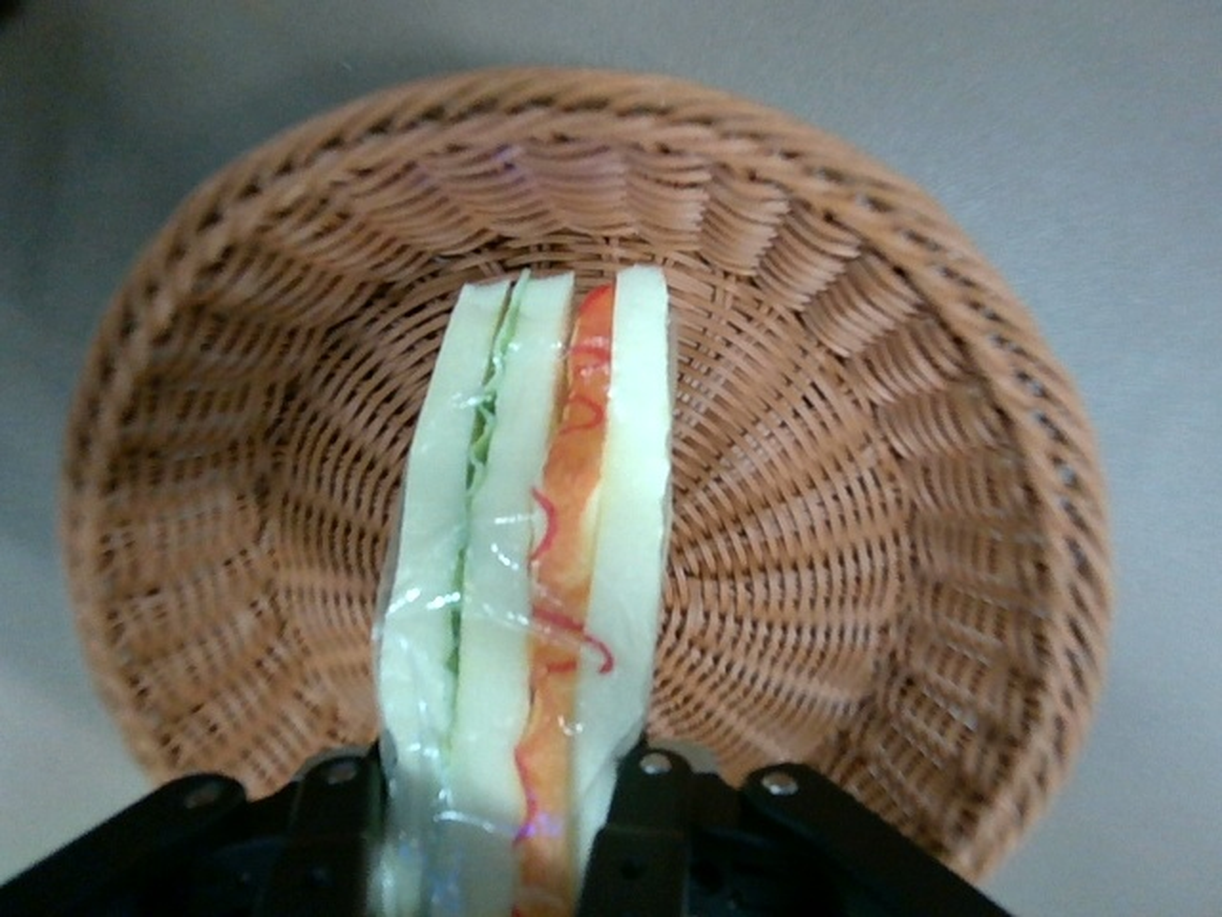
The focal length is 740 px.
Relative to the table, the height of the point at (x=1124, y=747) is 0.00 meters.
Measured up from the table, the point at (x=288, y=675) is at 0.02 meters.
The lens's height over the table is 0.23 meters.
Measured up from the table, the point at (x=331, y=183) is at 0.05 meters.
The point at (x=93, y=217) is 0.00 meters above the table.
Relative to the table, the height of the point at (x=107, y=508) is 0.05 meters.
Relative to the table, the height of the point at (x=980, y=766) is 0.05 meters.
